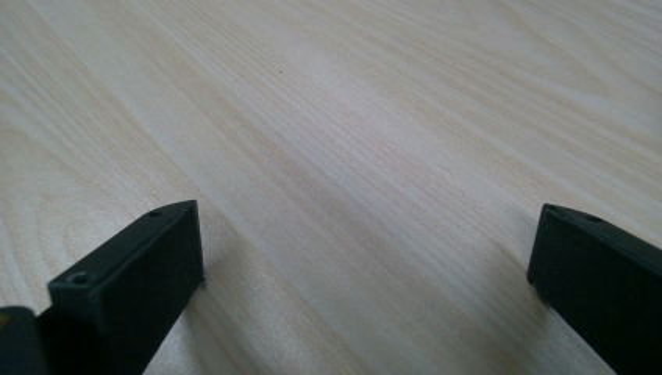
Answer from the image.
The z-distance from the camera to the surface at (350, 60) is 5.3 in.
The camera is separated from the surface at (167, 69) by 5.2 in.
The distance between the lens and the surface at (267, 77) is 5.2 in.
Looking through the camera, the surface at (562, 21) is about 5.8 in away.
